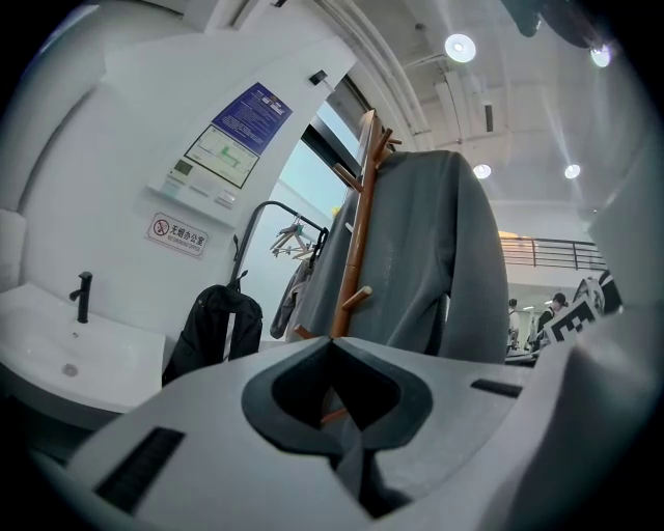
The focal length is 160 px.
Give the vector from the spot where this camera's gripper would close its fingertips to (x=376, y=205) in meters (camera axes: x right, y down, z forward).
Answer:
(0.096, -0.182, 0.229)

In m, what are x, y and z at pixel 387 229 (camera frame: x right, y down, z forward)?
(0.112, -0.064, 0.296)

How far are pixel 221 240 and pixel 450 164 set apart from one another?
2.577ft

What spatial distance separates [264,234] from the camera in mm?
1015

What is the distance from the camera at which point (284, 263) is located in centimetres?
114.5

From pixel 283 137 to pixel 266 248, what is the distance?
0.712 meters

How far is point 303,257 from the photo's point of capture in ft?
3.523

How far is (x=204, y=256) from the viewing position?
1.867 ft

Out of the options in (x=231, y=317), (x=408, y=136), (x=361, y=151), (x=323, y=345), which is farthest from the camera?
(x=408, y=136)

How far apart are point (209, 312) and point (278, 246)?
21.56 inches

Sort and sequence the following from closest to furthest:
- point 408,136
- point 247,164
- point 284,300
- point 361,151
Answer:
point 247,164, point 284,300, point 361,151, point 408,136

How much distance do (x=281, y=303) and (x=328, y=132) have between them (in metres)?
1.682

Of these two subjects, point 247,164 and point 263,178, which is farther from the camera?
point 263,178

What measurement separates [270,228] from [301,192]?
0.513m

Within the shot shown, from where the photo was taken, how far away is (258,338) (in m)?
0.561

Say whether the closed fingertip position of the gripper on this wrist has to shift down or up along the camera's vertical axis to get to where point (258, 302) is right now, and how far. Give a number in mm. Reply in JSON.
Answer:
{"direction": "down", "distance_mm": 226}

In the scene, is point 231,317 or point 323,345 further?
point 231,317

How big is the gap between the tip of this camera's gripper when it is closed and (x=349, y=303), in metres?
0.195

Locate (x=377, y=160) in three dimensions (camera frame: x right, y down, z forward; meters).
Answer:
(0.123, -0.271, 0.365)

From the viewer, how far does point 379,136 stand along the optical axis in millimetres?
394

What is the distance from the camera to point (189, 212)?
1.622ft

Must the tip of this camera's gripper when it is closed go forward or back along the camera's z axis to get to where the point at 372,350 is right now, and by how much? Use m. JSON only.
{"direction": "back", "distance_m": 0.026}

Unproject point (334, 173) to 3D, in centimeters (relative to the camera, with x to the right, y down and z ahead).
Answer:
(4.5, -102.3, 167.0)

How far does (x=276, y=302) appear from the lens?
1.119m

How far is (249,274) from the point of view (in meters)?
0.954

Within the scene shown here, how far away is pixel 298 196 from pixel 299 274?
70.1 centimetres

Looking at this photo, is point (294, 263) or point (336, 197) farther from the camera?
point (336, 197)
